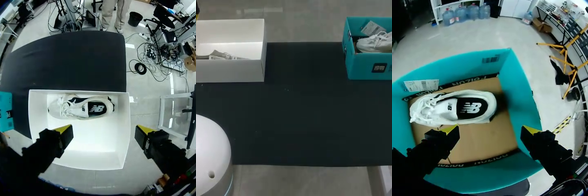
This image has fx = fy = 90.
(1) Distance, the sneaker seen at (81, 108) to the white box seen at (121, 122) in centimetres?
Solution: 16.8 cm
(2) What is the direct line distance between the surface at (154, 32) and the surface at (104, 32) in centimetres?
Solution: 147.6 cm
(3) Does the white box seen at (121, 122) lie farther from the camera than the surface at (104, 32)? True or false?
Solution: false
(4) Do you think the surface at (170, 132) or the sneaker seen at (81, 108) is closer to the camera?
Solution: the sneaker seen at (81, 108)
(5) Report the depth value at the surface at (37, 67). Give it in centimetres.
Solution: 40.8 cm
